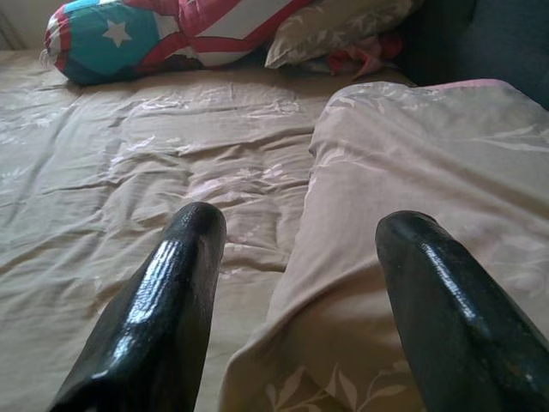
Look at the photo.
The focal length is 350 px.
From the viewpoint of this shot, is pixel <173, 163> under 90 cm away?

yes

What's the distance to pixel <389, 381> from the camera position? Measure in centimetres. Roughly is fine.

29

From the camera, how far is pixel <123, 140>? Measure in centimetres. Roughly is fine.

76

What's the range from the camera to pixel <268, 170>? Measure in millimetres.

663

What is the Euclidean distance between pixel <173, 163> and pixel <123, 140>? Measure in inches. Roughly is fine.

7

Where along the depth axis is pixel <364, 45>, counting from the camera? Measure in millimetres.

917

